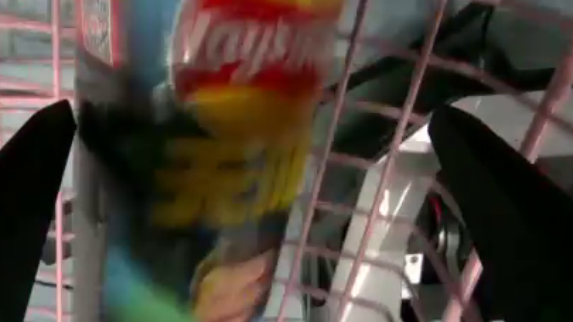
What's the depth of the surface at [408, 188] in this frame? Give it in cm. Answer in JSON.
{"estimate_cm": 65.5}
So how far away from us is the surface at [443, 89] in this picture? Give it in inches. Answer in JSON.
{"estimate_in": 24.5}
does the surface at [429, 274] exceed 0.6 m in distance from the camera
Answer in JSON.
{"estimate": true}
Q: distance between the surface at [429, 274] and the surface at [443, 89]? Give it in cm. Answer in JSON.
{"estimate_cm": 30.5}
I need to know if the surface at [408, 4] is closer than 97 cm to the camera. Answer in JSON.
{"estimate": true}
